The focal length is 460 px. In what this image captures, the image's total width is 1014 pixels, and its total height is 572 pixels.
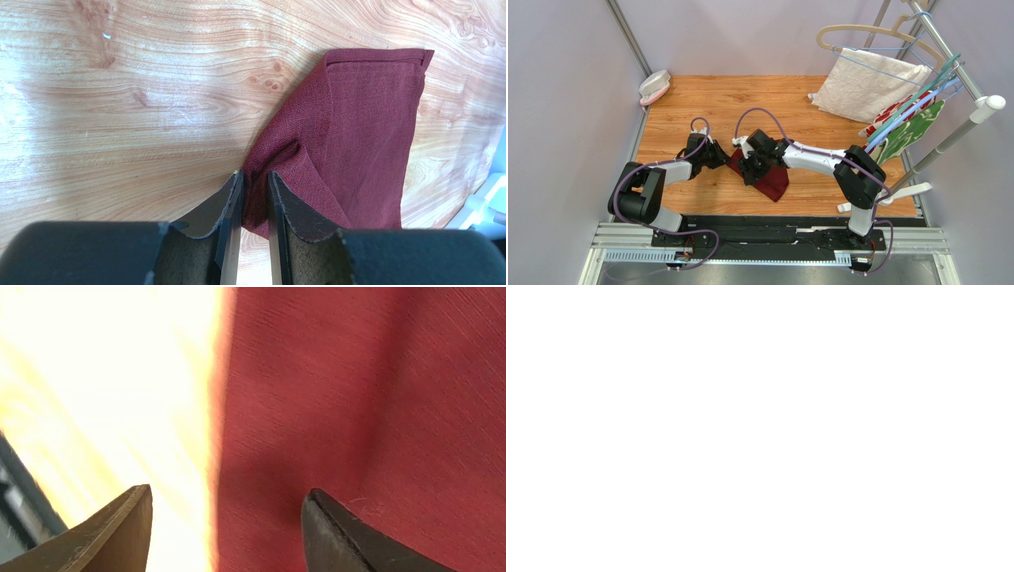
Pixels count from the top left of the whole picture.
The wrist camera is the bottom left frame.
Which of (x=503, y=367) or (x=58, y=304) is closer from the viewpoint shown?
(x=503, y=367)

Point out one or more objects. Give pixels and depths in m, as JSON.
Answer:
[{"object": "napkin", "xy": [472, 402], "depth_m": 0.154}]

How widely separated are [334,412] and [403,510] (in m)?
0.04

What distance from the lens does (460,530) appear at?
0.552 feet

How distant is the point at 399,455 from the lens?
0.549 feet

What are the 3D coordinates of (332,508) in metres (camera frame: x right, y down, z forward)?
(0.020, 0.021, 0.120)

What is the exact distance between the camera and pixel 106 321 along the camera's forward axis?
19.0 centimetres

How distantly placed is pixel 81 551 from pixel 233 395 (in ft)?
0.34

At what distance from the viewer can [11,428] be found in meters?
0.23

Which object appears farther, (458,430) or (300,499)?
(300,499)

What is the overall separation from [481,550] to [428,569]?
0.335 ft

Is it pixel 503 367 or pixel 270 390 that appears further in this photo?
pixel 270 390

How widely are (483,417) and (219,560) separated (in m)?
0.12

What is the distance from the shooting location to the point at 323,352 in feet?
0.54

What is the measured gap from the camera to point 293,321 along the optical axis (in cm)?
16.5

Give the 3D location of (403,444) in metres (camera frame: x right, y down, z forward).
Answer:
(0.053, 0.005, 0.166)

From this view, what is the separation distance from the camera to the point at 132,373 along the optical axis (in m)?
0.19

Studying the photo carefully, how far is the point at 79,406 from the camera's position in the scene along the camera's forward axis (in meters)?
0.21
